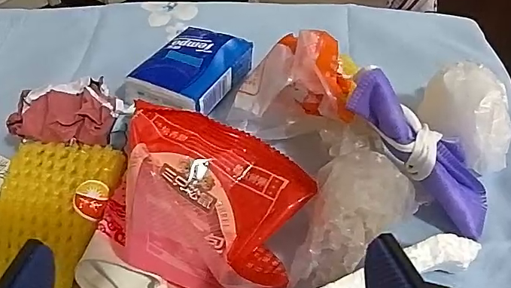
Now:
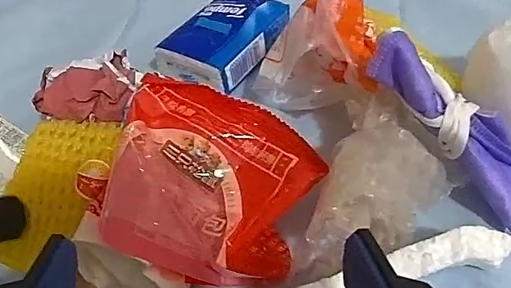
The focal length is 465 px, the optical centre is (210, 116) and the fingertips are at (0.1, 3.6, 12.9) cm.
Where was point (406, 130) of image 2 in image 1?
[382, 155]
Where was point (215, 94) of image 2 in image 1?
[207, 121]
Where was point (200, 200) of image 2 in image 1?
[197, 220]
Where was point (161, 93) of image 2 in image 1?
[154, 119]
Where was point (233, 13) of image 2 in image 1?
[201, 48]
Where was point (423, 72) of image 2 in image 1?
[397, 104]
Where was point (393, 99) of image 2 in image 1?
[366, 129]
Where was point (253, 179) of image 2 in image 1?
[245, 200]
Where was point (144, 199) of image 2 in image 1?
[149, 219]
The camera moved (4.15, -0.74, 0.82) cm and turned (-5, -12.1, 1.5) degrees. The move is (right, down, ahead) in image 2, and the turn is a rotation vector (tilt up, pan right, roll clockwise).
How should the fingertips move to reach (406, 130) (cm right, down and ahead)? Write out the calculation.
Same point in image 1: (382, 155)
Lens distortion: noticeable, but triangulation still works here
Without the rotation = (382, 155) rotated by (5, 12.1, -1.5) degrees = (505, 110)
Shift in x = 505 − 406 = 99 px
Pixels from centre = 505 − 210 = 295 px
Depth = (focal length × move right − pixels from centre × move ahead) ÷ shift = (465 × 4.15 − 295 × 0.82) ÷ 99 = (1929.75 − 241.9) ÷ 99 = 1687.85 ÷ 99 = 17.0 cm
Right of the camera ≈ 7.7 cm
Down from the camera ≈ 0.6 cm
From the fingertips = (right, down, depth) − fingertips = (7.7, 0.6, 17.0) − (0.1, 3.6, 12.9) = (7.6, -3.0, 4.1) cm
Between the fingers? no
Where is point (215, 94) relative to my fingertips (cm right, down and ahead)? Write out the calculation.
Same point in image 1: (207, 121)
Lens distortion: small
Without the rotation = (207, 121) rotated by (5, 12.1, -1.5) degrees = (306, 79)
Shift in x = 306 − 215 = 91 px
Pixels from centre = 306 − 210 = 96 px
Depth = (focal length × move right − pixels from centre × move ahead) ÷ shift = (465 × 4.15 − 96 × 0.82) ÷ 91 = (1929.75 − 78.72) ÷ 91 = 1851.03 ÷ 91 = 20.3 cm
Right of the camera = (x − centre x) × depth ÷ focal length = (215 − 210) × 20.3 ÷ 465 = 0.2 cm
Down from the camera = (y − centre y) × depth ÷ focal length = (94 − 116) × 20.3 ÷ 465 = -1.0 cm
From the fingertips = (right, down, depth) − fingertips = (0.2, -1.0, 20.3) − (0.1, 3.6, 12.9) = (0.1, -4.6, 7.4) cm
Between the fingers? no
